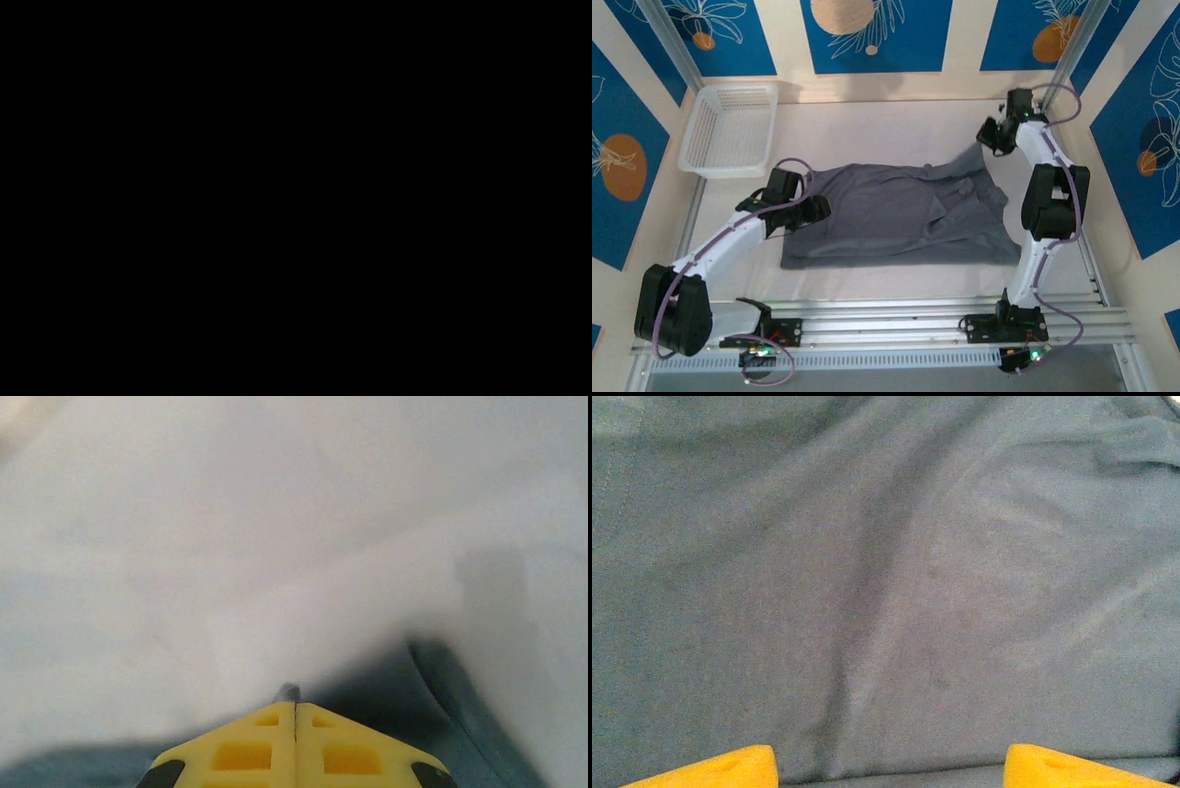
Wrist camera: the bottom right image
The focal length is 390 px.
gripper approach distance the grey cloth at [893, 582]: 0.106 m
